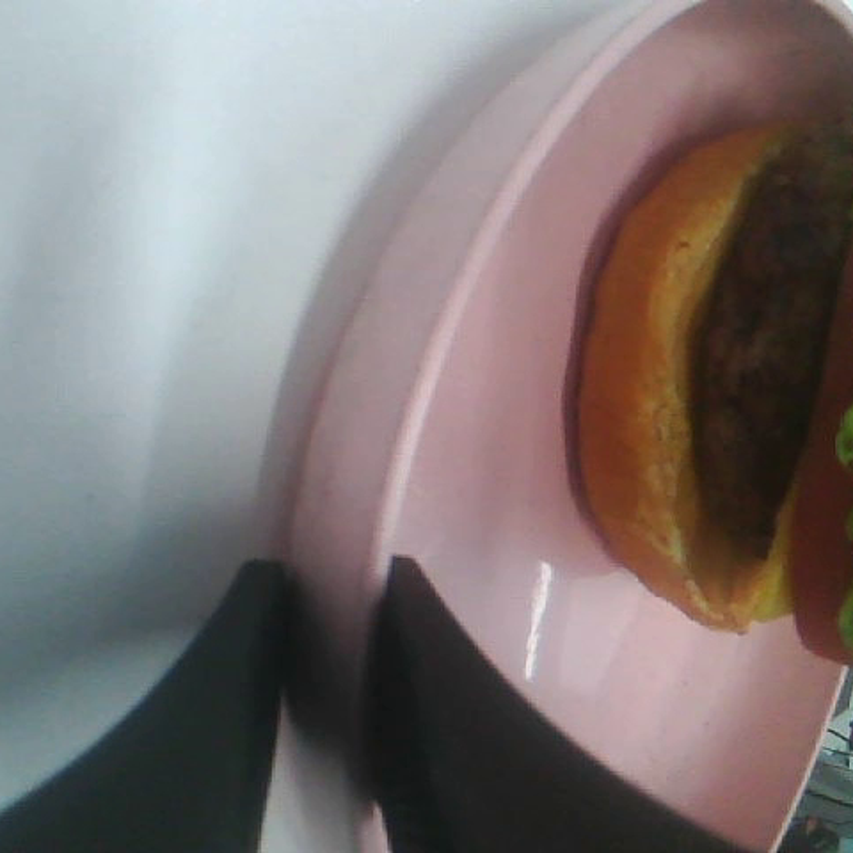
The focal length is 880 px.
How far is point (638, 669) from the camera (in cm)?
20.6
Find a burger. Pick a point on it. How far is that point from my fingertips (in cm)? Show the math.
Where the fingertips would meet: at (326, 621), depth: about 12.0 cm
Burger: at (738, 390), depth: about 15.3 cm
Ahead = object depth - fingertip depth = 15.3 - 12.0 = 3.3 cm
Right of the fingertips: about 7.1 cm
Down from the fingertips: about -3.1 cm
Distance = sqrt(ahead^2 + right^2 + down^2) = sqrt(3.3^2 + 7.1^2 + (-3.1)^2) = 8.4 cm
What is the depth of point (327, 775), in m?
0.111
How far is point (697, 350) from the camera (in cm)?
15.8
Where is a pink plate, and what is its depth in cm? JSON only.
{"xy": [438, 462], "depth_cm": 14.8}
